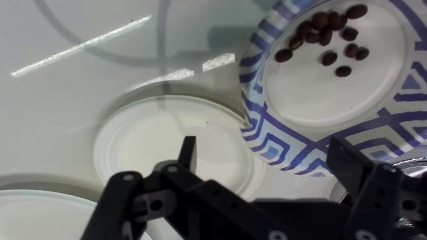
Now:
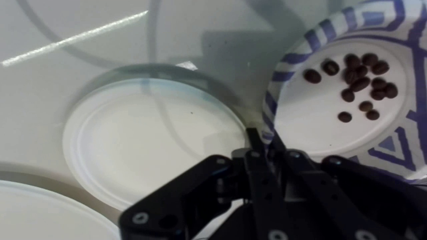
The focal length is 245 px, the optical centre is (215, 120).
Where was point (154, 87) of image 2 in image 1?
[169, 102]
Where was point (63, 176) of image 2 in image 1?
[94, 183]
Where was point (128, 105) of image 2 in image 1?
[147, 119]
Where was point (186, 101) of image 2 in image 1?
[197, 112]
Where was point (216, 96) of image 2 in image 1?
[223, 105]
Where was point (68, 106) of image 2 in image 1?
[96, 123]
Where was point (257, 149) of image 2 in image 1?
on the gripper
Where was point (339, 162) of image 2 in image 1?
on the gripper
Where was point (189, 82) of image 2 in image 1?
[198, 95]
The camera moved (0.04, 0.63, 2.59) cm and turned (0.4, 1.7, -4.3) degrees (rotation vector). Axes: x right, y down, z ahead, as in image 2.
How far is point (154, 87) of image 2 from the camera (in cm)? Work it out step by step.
In image 1: (169, 102)
Lens distortion: small
Without the rotation = (169, 102) rotated by (-0.4, -1.7, 4.3) degrees = (163, 100)
Shift in y = 100 − 87 = 13 px
Pixels from centre = 100 − 120 = -20 px
Depth = (focal length × move down − pixels from centre × move ahead) / shift = (245 × 0.63 − (-20) × 2.59) / 13 = (154.35 − (-51.8)) / 13 = 206.15 / 13 = 15.9 cm
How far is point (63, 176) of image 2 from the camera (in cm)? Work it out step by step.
In image 1: (94, 183)
Lens distortion: small
Without the rotation = (94, 183) rotated by (-0.4, -1.7, 4.3) degrees = (80, 176)
Shift in x = 80 − 63 = 17 px
Pixels from centre = 80 − 215 = -135 px
Depth = (focal length × move right − pixels from centre × move ahead) / shift = (245 × 0.04 − (-135) × 2.59) / 17 = (9.8 − (-349.65)) / 17 = 359.45 / 17 = 21.1 cm
